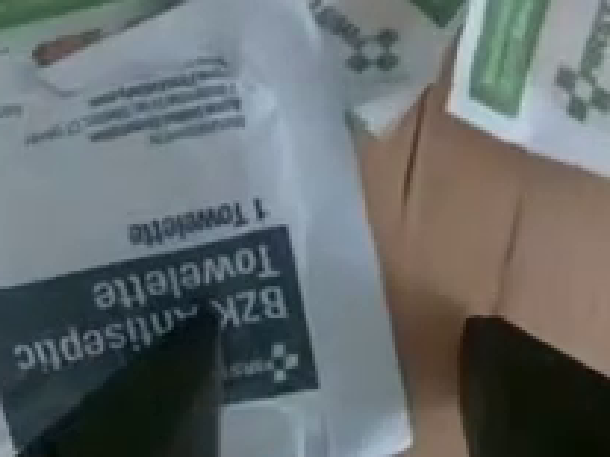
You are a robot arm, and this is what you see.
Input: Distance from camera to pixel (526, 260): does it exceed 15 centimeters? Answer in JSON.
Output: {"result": false}
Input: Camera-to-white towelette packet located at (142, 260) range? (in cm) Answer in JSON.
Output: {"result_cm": 8.9}
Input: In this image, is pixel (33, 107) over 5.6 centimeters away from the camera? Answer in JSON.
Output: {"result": true}
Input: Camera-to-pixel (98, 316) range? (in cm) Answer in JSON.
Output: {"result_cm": 9.0}
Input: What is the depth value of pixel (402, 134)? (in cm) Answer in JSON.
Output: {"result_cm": 9.0}
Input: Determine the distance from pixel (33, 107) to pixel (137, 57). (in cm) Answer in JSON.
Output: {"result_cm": 1.1}
